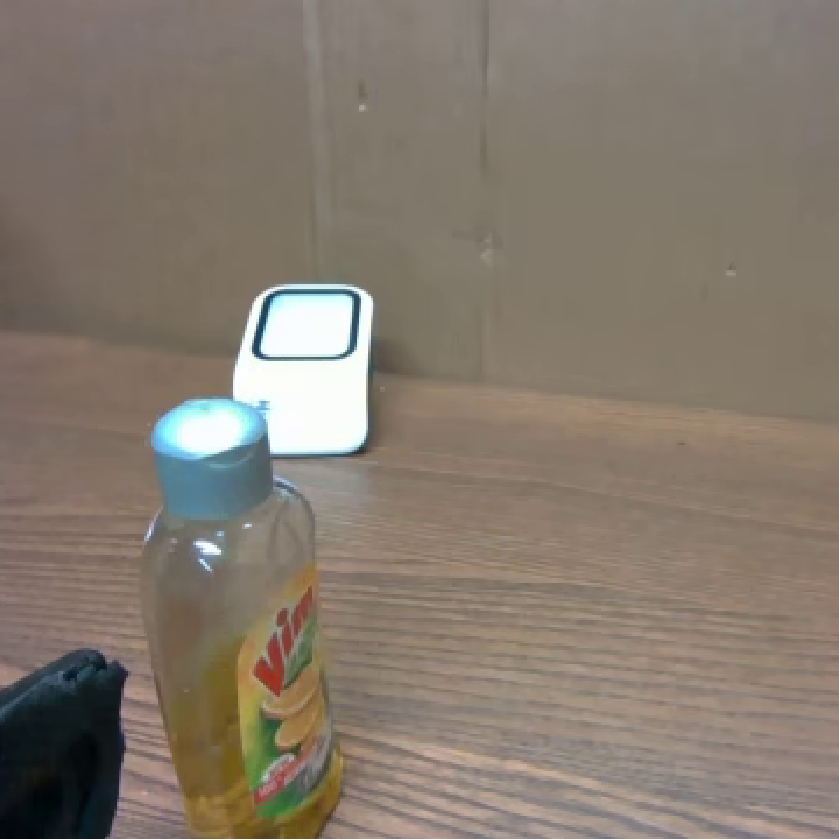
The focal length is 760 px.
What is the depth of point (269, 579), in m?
0.22
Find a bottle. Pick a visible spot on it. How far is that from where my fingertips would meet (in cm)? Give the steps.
Where the fingertips would meet: pixel (518, 694), depth ~ 9.5 cm
Bottle: pixel (229, 546), depth ~ 21.4 cm
Ahead = object depth - fingertip depth = 21.4 - 9.5 = 11.9 cm
Right of the fingertips ~ -8.2 cm
Down from the fingertips ~ 0.2 cm
Straight-line distance = sqrt(ahead**2 + right**2 + down**2) = sqrt(11.9**2 + (-8.2)**2 + 0.2**2) = 14.5 cm
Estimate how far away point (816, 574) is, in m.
0.42
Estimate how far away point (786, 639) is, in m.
0.38
